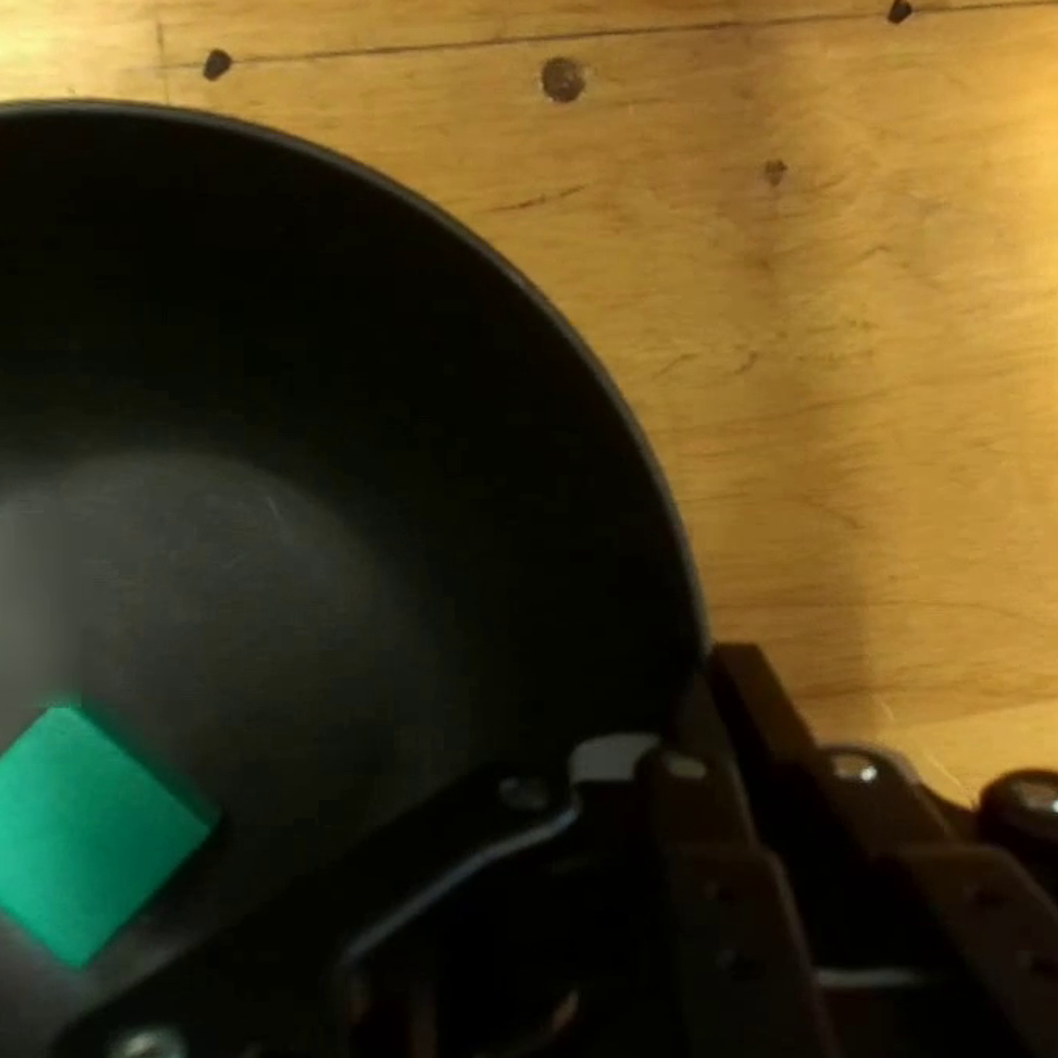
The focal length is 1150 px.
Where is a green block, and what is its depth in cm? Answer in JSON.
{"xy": [74, 835], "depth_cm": 20.2}
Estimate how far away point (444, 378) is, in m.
0.18
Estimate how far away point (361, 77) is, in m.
0.23
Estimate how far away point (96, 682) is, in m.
0.21
